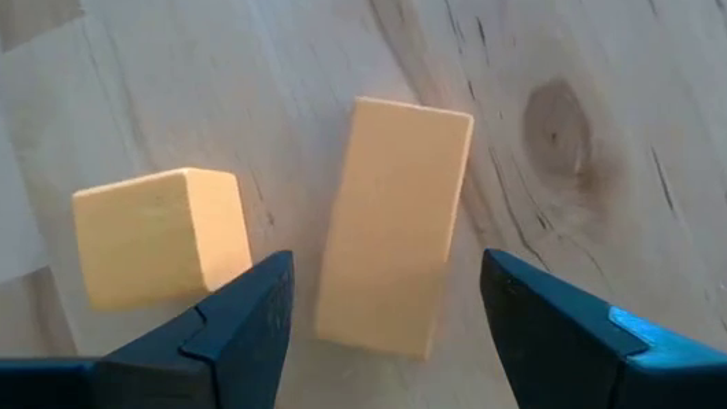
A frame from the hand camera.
<question>Estimate the distance between the camera and the orange cube at (161, 235). Use centimetres. Answer in JSON.</question>
<answer>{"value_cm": 10.1}</answer>
<question>Estimate the distance between the camera and the surface at (122, 301). Use centimetres. Answer in JSON.</question>
<answer>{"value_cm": 10.2}</answer>
<question>Estimate the distance between the camera and the surface at (591, 228). Use centimetres. Answer in JSON.</question>
<answer>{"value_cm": 11.8}</answer>
<question>Estimate the distance between the camera and the orange bar at (392, 224). Use centimetres. Answer in JSON.</question>
<answer>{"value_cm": 9.8}</answer>
<question>Estimate the distance between the camera and the surface at (716, 251). Use centimetres. Answer in JSON.</question>
<answer>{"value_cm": 11.5}</answer>
